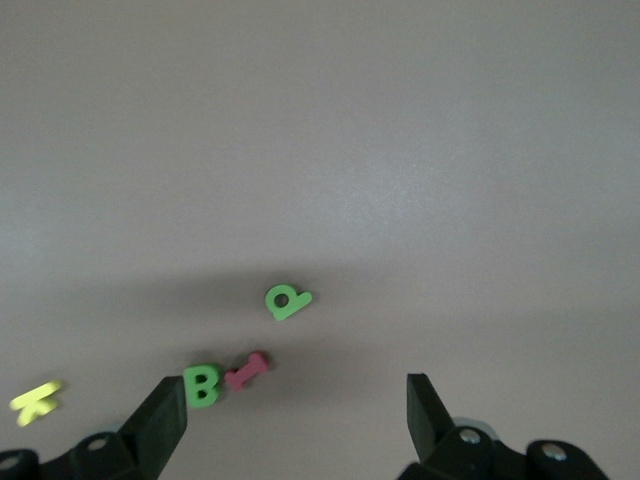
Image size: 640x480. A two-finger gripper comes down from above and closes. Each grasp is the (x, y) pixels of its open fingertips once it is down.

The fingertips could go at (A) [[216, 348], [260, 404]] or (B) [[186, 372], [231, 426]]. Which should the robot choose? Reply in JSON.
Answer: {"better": "A", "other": "misses"}

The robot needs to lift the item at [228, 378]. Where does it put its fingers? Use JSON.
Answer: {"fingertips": [[234, 342], [260, 395]]}

